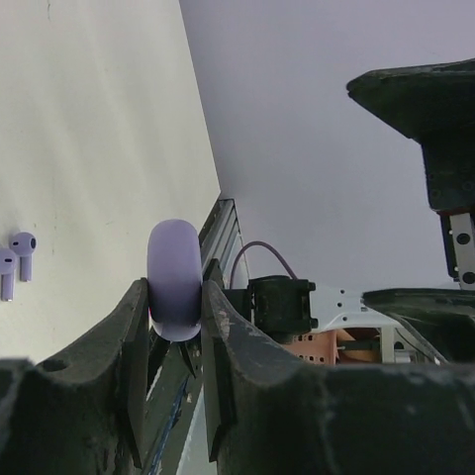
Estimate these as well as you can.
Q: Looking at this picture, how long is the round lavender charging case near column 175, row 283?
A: 1.9 in
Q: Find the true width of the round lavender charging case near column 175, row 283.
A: 0.8 in
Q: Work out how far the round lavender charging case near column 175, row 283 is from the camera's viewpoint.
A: 5.4 in
